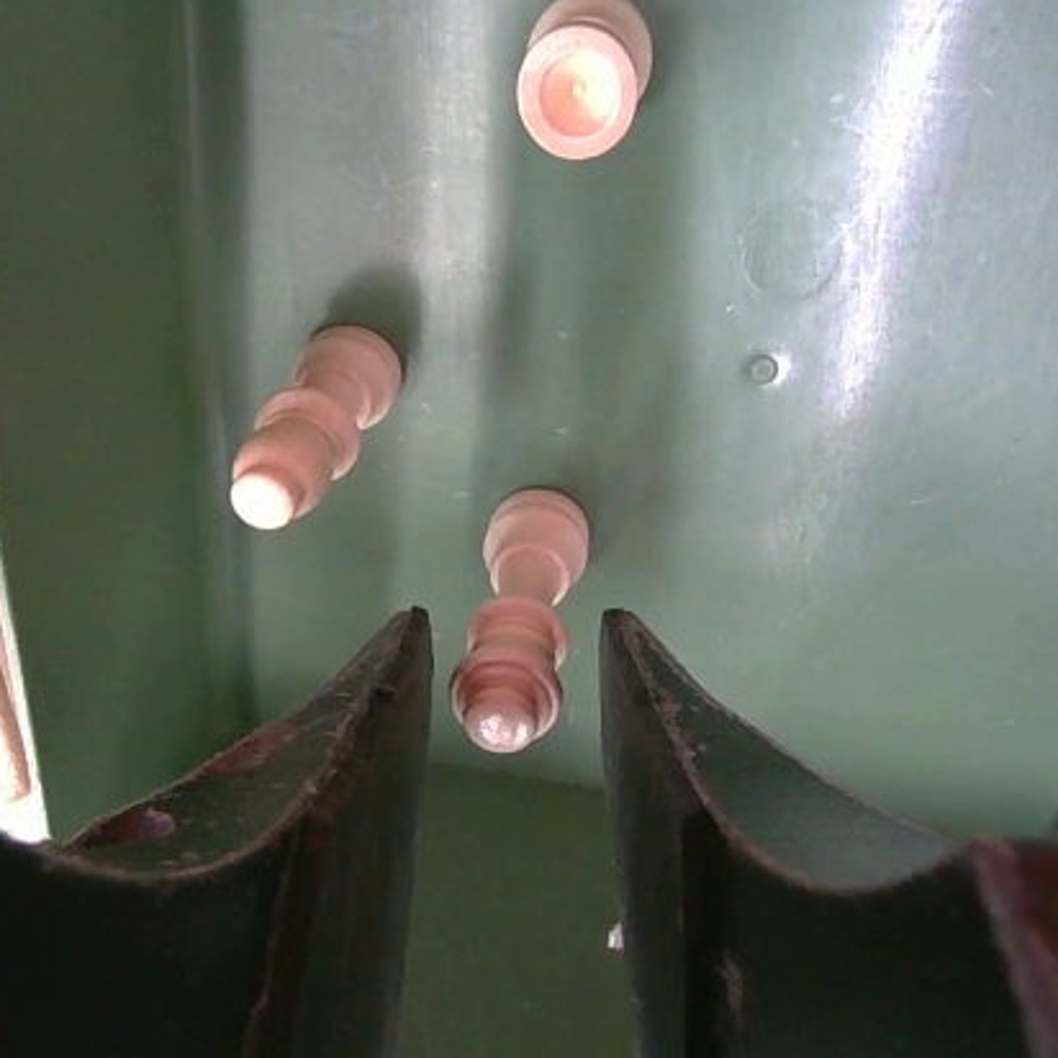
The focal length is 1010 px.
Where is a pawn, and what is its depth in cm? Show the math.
Location: (299, 448)
Opposite edges: (269, 400), (354, 457)
Size in the image = √((354 - 269)² + (457 - 400)²) = 102 px
Physical size ≈ 1.4 cm
Depth = focal length · physical size / size in the image = 1010 · 1.4 / 102 = 13.9 cm
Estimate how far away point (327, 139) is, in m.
0.144
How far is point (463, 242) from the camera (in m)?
0.150
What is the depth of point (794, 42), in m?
0.131
